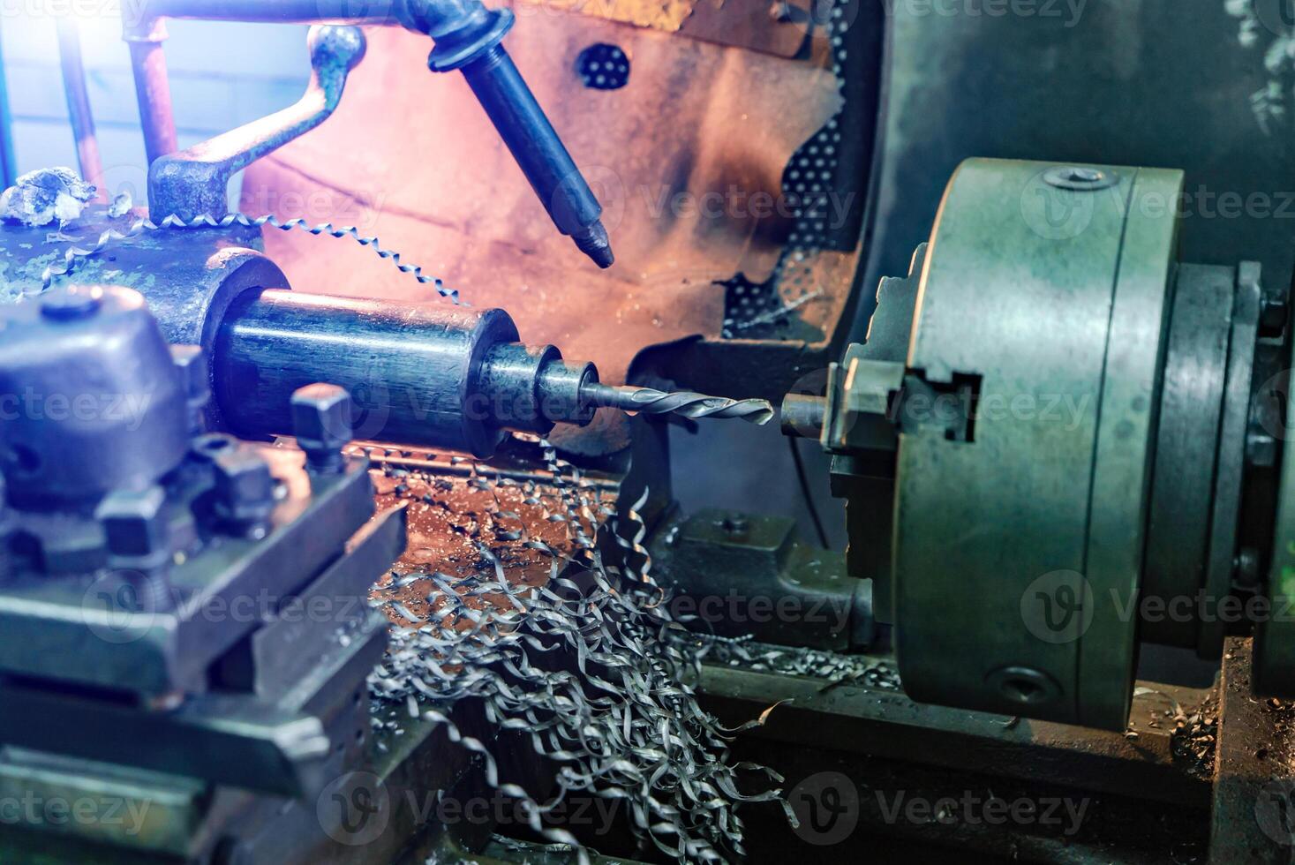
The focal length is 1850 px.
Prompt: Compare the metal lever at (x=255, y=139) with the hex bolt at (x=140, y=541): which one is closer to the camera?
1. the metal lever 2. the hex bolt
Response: 2

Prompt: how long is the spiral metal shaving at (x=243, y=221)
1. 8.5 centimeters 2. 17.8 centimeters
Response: 2

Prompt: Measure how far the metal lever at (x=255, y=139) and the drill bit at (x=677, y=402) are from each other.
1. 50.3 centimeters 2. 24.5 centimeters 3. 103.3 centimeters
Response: 2

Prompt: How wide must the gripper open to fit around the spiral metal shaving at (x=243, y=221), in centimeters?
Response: 0.6 centimeters

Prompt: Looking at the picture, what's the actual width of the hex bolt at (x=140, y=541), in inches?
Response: 0.8 inches

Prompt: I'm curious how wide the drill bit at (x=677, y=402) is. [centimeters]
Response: 1.0 centimeters

